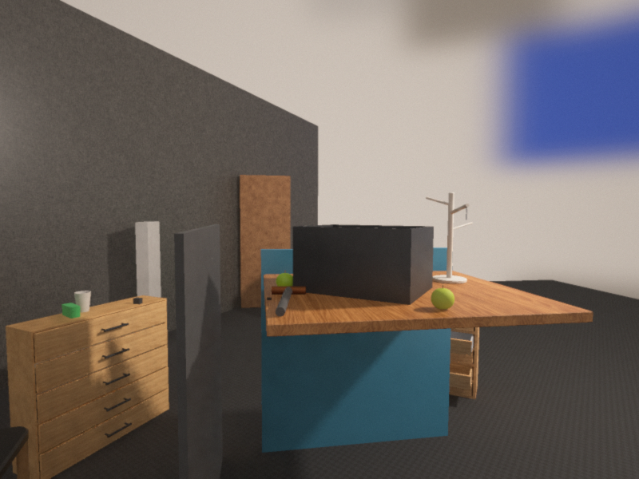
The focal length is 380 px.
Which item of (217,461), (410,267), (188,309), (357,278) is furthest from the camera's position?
(217,461)

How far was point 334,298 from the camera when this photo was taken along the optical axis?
117.7 cm

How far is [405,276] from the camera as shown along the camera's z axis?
1.10 meters

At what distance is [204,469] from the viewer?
1135 millimetres

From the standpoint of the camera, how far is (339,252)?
1.20 meters

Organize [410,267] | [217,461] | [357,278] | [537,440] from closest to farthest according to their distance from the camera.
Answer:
[410,267], [357,278], [217,461], [537,440]

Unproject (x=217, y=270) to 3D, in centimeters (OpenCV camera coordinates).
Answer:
(-40.9, 12.3, 153.2)

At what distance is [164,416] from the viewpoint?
2032 millimetres

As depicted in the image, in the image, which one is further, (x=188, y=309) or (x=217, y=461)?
(x=217, y=461)

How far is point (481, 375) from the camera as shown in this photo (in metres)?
2.57

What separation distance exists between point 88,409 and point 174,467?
459 mm

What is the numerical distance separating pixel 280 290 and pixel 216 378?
52.8 centimetres

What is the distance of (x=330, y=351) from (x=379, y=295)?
70.5 centimetres

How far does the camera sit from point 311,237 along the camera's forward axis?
124.4 cm

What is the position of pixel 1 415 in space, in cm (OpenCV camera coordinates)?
(-169.5, 93.8, 203.3)

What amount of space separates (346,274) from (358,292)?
0.222ft

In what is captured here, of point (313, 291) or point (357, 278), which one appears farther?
point (313, 291)

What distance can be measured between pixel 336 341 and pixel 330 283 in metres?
0.62

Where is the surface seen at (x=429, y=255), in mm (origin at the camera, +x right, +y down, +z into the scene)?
(375, 53, 1304)

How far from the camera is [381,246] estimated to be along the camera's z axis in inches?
44.62

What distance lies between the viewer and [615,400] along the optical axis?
2.23 metres

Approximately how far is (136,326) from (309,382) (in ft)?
2.95

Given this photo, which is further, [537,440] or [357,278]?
[537,440]
